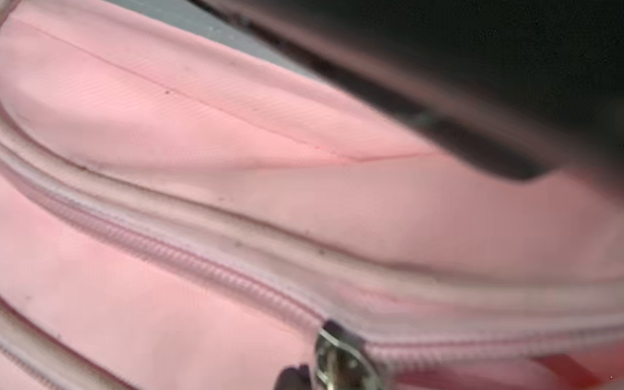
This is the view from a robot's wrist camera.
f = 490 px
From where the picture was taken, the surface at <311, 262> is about 9.8 cm away.
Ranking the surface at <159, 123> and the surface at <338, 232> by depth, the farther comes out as the surface at <159, 123>.
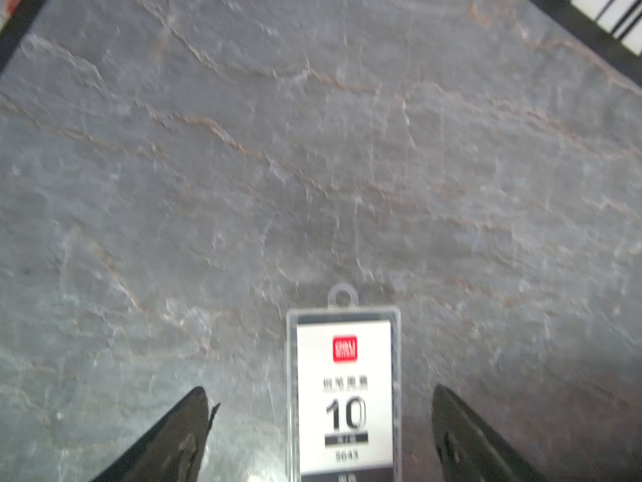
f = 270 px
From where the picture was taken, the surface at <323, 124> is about 14.0 cm away.
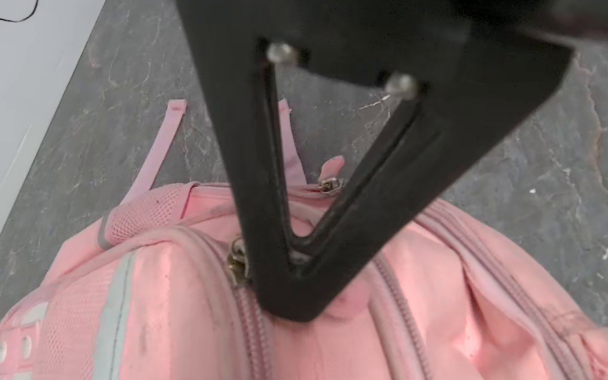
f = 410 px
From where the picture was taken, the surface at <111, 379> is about 12.5 cm away.
